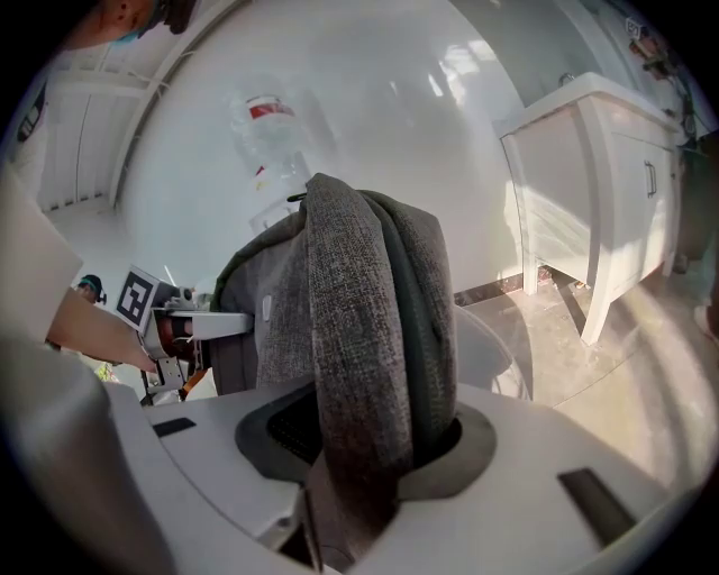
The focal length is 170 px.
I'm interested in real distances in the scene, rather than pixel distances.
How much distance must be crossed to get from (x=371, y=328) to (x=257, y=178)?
0.60 meters

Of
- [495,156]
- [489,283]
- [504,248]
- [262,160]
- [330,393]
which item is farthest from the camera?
[489,283]

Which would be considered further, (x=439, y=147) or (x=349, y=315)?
(x=439, y=147)

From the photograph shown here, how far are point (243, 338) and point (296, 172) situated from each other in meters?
0.45

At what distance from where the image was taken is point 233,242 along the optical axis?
739 mm

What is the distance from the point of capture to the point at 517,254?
0.65m

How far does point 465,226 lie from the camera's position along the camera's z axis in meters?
0.65

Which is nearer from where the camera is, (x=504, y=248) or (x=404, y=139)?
(x=404, y=139)

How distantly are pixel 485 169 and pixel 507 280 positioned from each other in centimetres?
54.4

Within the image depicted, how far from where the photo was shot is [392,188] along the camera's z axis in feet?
2.11

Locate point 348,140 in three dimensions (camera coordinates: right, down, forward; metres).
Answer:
(-0.060, -0.622, 0.583)

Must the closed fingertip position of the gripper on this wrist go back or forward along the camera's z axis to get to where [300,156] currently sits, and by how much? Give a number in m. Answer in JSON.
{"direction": "forward", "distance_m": 0.278}

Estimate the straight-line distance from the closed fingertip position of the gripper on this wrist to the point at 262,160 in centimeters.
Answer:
68.4

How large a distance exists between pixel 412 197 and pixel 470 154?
12.35 inches

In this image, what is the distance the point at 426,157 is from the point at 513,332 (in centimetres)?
82.3

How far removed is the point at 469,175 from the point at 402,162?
0.28 metres

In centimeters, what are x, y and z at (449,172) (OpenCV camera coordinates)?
(35.6, -47.6, 57.3)

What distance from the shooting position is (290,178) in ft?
1.35

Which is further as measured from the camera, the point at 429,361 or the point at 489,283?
the point at 489,283

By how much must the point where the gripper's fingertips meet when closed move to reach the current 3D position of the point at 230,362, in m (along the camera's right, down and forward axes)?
(-0.158, 0.039, 0.064)

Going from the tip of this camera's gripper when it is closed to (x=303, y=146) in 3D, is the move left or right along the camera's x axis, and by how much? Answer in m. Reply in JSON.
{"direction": "left", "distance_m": 0.197}

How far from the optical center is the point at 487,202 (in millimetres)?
590

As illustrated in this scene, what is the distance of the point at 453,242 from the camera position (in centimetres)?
69.0

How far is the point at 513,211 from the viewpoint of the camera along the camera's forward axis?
0.57m

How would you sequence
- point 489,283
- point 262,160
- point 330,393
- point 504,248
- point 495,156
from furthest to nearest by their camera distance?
point 489,283
point 504,248
point 495,156
point 262,160
point 330,393

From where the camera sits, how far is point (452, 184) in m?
0.59

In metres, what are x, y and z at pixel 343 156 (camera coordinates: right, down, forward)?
(-0.084, -0.560, 0.615)
